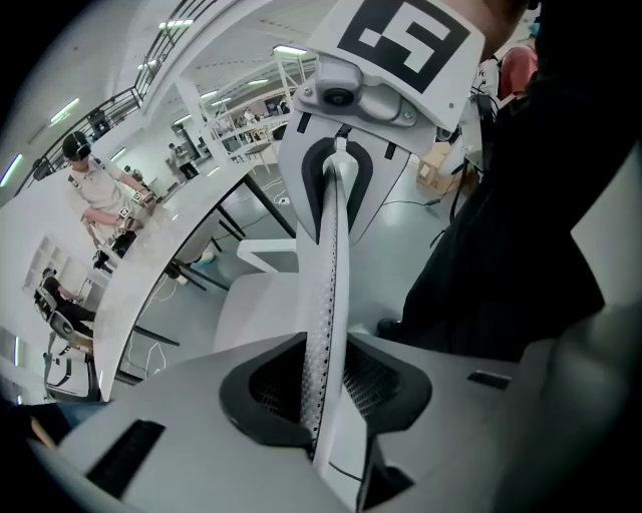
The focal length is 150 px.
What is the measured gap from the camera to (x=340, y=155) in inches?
108.56

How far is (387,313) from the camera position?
861 millimetres

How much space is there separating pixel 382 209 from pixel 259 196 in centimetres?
110.4

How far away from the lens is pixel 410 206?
4.277 ft

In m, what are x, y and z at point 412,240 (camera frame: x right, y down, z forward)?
(0.728, -0.128, 1.095)

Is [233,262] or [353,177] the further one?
[353,177]

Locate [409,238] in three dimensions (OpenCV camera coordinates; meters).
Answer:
(0.710, -0.145, 1.110)

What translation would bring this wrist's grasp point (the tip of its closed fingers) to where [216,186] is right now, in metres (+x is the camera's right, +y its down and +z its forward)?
(-0.456, -0.355, 0.430)

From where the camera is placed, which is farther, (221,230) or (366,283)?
(221,230)

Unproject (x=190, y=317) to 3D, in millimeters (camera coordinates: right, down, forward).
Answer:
(-1165, 536, 1049)

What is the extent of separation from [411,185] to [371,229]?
2.918ft

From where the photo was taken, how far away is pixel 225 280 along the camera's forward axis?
121.6cm

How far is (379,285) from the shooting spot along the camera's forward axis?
96.6cm

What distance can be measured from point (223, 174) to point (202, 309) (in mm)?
1123

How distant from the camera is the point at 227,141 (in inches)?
121.09

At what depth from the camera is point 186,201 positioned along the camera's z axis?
546mm

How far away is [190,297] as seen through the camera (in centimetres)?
116.7

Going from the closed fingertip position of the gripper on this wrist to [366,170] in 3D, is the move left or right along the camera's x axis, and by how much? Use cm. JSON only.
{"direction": "right", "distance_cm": 2.8}

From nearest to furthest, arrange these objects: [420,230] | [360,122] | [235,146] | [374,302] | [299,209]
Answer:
[360,122], [299,209], [374,302], [420,230], [235,146]

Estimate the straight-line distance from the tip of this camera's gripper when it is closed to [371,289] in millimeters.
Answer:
928

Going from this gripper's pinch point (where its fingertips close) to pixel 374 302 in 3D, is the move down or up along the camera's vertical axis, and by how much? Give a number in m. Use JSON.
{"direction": "down", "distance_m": 0.234}

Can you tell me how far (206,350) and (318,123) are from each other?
4.671 ft

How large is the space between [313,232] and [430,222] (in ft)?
4.710

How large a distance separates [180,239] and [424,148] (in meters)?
0.598

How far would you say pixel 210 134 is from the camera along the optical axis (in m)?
2.222

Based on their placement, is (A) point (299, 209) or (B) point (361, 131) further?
(A) point (299, 209)

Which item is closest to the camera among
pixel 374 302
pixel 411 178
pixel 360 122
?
pixel 360 122
